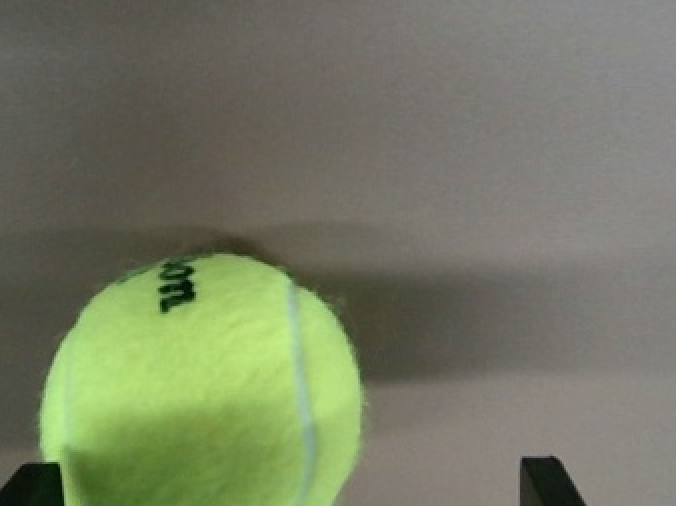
### Give me the fingertip distance to the ball at 199,423. A rough figure will do. Spell it out.
three centimetres

